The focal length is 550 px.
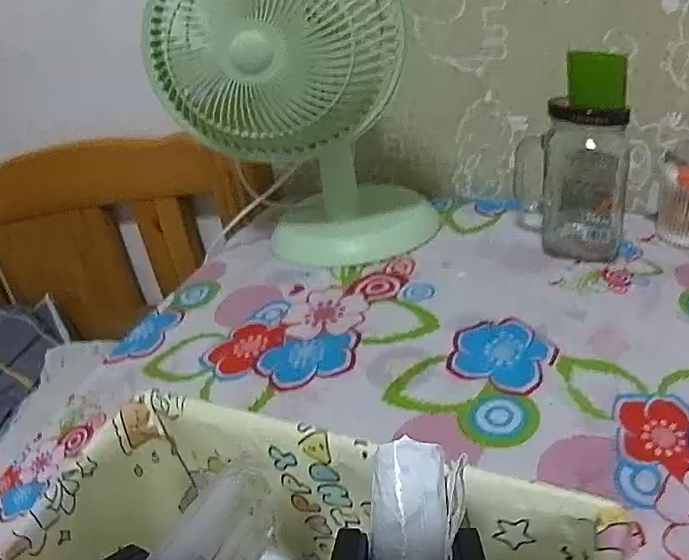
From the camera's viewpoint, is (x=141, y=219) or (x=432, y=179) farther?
(x=141, y=219)

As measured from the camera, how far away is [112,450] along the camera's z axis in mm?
203

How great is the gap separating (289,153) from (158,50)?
15.0cm

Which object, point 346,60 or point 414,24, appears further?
point 414,24

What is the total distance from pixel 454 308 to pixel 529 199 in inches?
9.26

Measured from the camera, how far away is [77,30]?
0.69m

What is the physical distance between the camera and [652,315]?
378 millimetres

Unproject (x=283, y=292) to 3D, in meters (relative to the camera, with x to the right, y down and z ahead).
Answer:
(-0.054, 0.010, 0.485)

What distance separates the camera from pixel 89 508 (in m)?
0.19

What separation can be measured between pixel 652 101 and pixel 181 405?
536 mm

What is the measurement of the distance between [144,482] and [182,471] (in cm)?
1.9

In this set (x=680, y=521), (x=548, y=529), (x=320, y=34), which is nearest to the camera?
(x=548, y=529)

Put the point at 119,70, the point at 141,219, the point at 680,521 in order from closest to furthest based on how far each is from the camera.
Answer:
1. the point at 680,521
2. the point at 119,70
3. the point at 141,219

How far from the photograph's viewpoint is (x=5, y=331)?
2.805 ft

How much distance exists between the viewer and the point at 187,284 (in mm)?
536

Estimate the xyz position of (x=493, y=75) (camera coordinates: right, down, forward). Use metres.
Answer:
(0.152, -0.229, 0.554)

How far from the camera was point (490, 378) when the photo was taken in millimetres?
343

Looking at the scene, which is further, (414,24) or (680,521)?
(414,24)

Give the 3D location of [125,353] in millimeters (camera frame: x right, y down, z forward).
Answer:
(-190, 55, 445)

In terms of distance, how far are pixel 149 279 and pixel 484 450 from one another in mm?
727

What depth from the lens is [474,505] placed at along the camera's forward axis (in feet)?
0.51

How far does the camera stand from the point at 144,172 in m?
0.73

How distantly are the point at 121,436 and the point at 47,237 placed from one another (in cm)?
82.7
